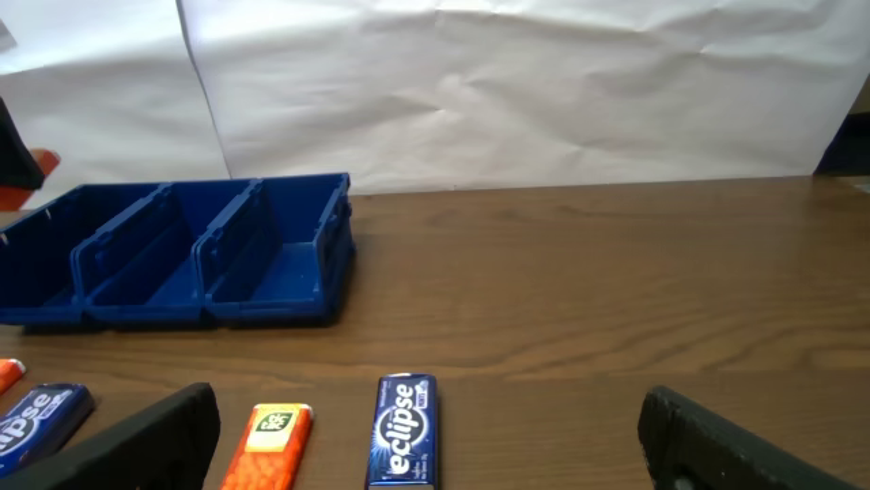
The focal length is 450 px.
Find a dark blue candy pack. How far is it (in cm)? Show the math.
Location: (403, 453)
Opposite edges: (373, 431), (437, 431)
Size in pixels = 437 − 373 = 64 px
Physical size ≈ 3.7 cm
Depth = focal length × physical size / size in pixels = 450 × 3.7 / 64 = 26.0 cm
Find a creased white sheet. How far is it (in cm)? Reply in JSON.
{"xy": [451, 94], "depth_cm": 53.5}
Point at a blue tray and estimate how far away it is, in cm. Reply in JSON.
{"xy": [219, 249], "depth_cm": 36.6}
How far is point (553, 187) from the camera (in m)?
0.605
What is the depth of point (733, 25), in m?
0.496
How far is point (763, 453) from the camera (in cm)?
6.7
